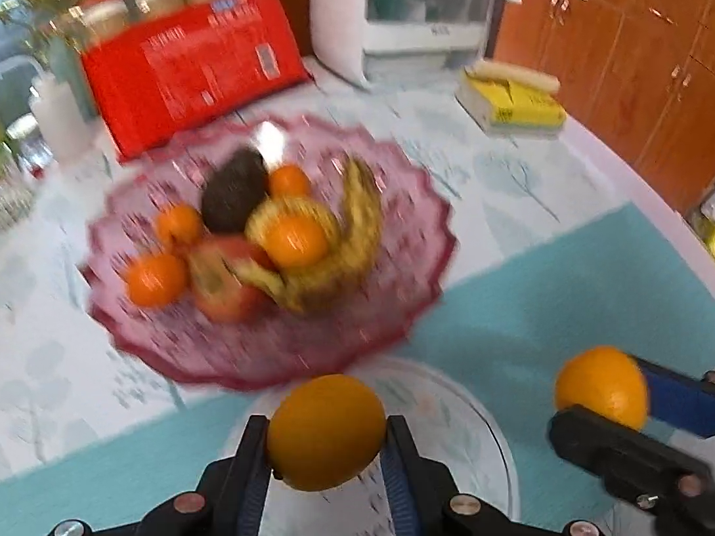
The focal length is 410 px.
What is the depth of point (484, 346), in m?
0.299
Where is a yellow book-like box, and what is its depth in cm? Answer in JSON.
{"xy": [499, 105], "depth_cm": 42.3}
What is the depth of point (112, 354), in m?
0.294
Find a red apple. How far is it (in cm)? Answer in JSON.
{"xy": [222, 298], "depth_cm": 25.9}
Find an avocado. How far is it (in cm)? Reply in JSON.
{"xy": [236, 188], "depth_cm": 29.3}
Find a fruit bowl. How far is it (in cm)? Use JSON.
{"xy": [276, 348], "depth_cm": 26.5}
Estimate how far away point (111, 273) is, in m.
0.268
